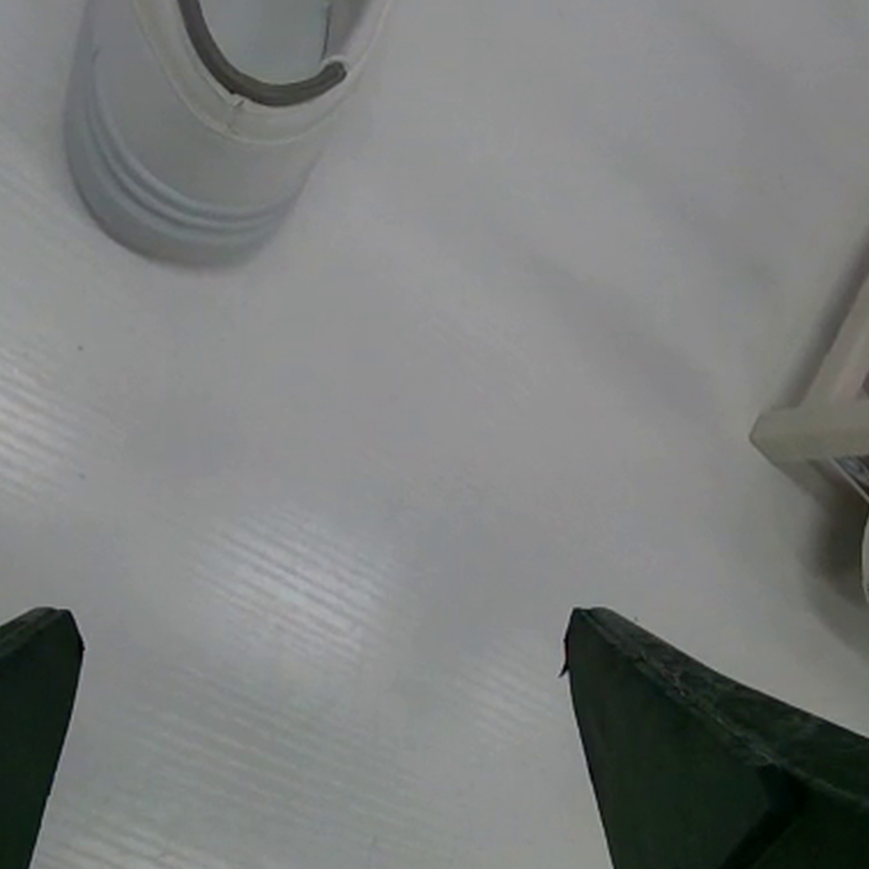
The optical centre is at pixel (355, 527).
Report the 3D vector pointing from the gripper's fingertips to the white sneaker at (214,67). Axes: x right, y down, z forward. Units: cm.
(-2.5, -11.8, 4.9)
